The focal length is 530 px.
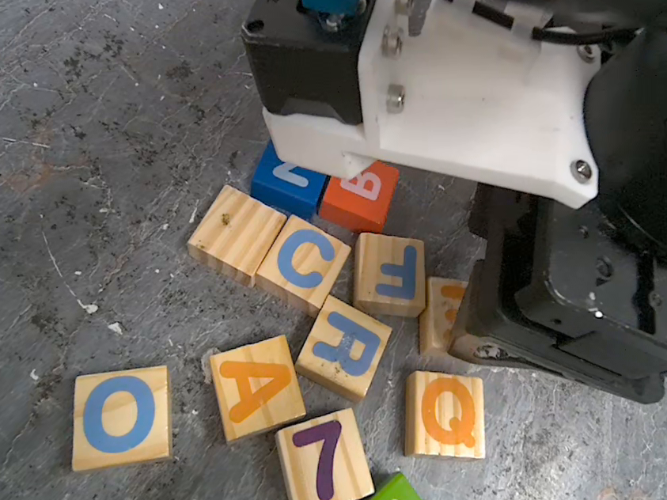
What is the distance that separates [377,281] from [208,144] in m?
0.100

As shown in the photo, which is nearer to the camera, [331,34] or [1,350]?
[331,34]

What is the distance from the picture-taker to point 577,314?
0.122m

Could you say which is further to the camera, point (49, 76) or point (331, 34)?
point (49, 76)

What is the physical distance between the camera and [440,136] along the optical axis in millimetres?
136

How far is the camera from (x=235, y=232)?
0.730 ft

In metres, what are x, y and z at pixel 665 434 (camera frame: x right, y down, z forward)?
(0.155, 0.080, 0.233)

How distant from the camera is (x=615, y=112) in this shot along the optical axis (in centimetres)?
12.3

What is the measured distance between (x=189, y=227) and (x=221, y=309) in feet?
0.125

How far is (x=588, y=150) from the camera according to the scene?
0.130m

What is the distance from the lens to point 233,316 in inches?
8.78

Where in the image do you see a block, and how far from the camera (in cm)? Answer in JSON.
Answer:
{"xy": [255, 388], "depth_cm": 19.9}

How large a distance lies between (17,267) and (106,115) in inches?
2.91

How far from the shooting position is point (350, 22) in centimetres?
12.8

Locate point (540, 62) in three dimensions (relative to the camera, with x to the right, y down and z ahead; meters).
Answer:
(0.055, -0.046, 0.136)

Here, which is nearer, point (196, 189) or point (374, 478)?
point (374, 478)

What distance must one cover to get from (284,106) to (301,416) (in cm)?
10.8

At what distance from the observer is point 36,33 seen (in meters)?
0.262
